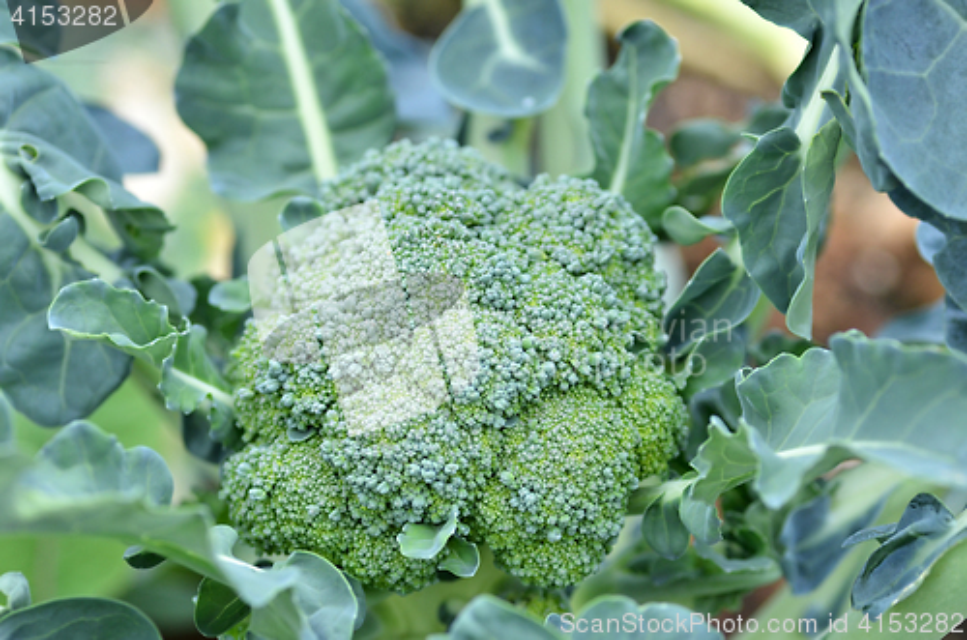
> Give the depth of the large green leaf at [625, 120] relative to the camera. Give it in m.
The large green leaf at [625, 120] is at a depth of 0.354 m.
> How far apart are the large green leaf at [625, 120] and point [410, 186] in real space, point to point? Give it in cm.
Between the large green leaf at [625, 120] and point [410, 186], the distance is 8.5 cm.
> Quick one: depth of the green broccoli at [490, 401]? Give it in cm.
The distance between the lens and the green broccoli at [490, 401] is 29.9 cm.
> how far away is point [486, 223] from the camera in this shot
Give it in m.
Point [486, 223] sits 0.322 m from the camera.
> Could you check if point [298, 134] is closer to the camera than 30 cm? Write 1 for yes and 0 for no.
0
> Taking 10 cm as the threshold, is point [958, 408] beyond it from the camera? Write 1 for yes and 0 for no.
1
